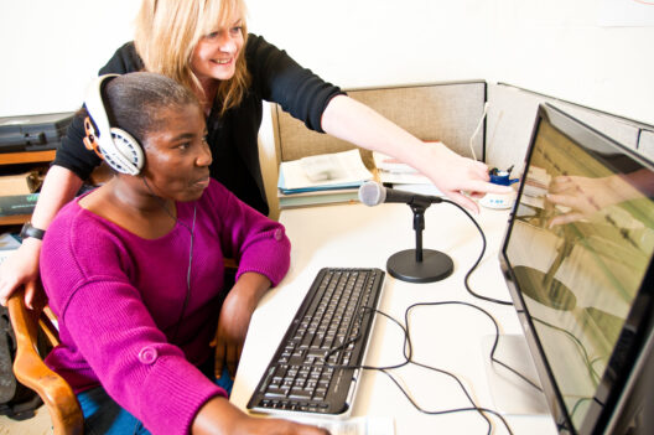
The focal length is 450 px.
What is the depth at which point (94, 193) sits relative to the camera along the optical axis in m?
0.92

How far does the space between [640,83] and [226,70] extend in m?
0.91

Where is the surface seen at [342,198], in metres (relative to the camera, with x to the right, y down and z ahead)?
(0.05, -0.06, 1.51)

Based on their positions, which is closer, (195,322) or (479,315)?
(479,315)

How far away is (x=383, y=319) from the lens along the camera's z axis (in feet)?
2.88

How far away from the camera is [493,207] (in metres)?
1.35

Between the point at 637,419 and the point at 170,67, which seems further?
the point at 170,67

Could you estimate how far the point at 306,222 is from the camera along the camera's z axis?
139cm

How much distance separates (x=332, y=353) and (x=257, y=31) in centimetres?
157

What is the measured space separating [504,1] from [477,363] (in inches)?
57.1

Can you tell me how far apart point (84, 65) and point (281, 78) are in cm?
124

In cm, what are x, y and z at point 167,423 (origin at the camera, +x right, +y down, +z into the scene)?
(-22, 29, 64)

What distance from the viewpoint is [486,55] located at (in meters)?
1.85

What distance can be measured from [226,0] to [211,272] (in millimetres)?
661

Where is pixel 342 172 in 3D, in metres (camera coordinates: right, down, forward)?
(0.05, -0.16, 1.59)

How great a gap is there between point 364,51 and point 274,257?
1208 millimetres

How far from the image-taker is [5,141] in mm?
1805

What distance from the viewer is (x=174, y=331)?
3.17ft

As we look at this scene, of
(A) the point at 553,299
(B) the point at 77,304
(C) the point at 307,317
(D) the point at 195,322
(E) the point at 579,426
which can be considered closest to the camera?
(E) the point at 579,426

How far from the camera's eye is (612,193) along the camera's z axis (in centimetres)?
46

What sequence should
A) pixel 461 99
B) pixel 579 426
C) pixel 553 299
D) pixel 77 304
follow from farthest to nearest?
pixel 461 99 > pixel 77 304 > pixel 553 299 > pixel 579 426

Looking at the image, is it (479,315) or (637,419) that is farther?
(479,315)

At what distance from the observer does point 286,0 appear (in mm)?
1854
